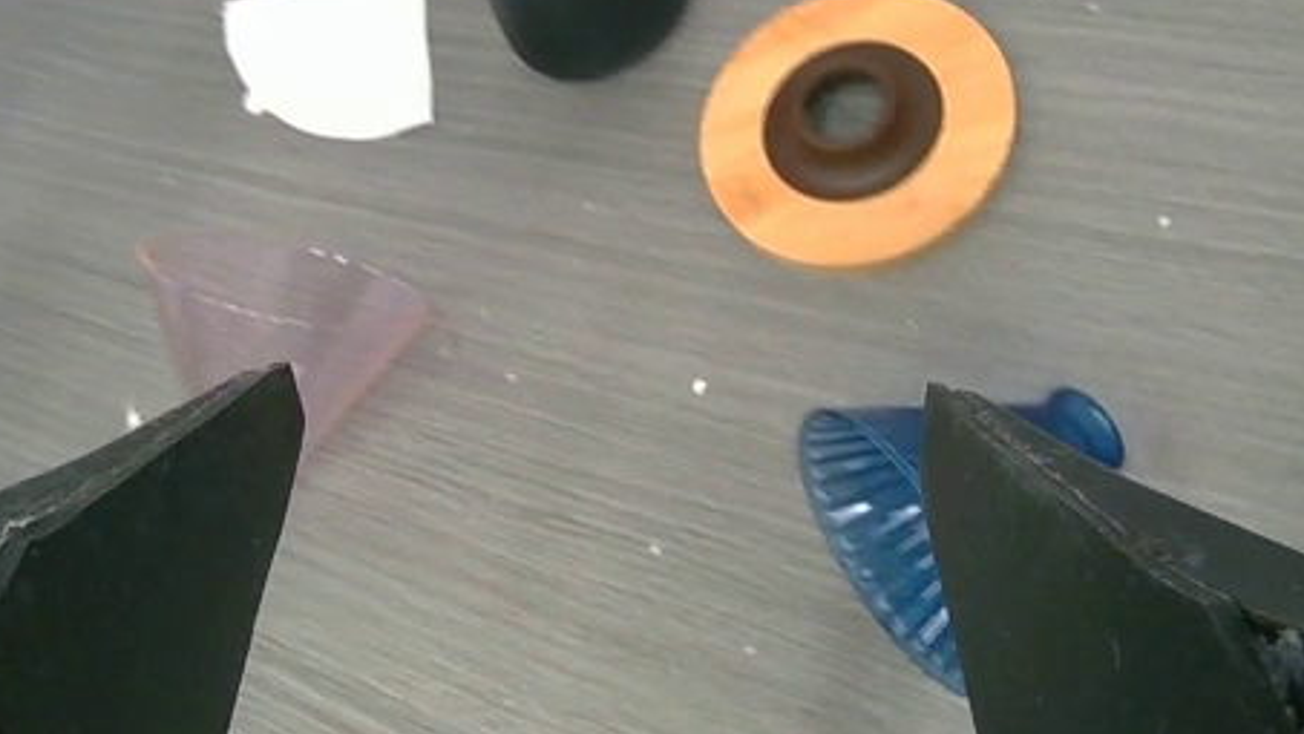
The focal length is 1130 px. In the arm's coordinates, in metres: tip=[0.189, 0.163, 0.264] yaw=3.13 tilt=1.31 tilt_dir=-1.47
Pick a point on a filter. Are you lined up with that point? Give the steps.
Filter: pixel (865, 499)
Spot straight below the gripper: (906, 620)
Gap right in the picture ≈ -0.009 m
Gap up in the picture ≈ 0.039 m
Picture right, in the arm's axes = (cos(yaw), sin(yaw)) = (cos(3.13), sin(3.13)) = (-1.000, 0.012)
Picture up, in the arm's axes = (-sin(yaw), cos(yaw)) = (-0.012, -1.000)
Move = gap right × picture right + gap up × picture up = -0.009 × (-1.000, 0.012) + 0.039 × (-0.012, -1.000) = (0.009, -0.039) m
Goal = tip + move = (0.189, 0.163) + (0.009, -0.039) = (0.198, 0.124) m
Distance to move = √(0.009² + (-0.039)²) = 0.040 m
Lined up (within 0.02 m)? 0.040 ≥ 0.02, so no
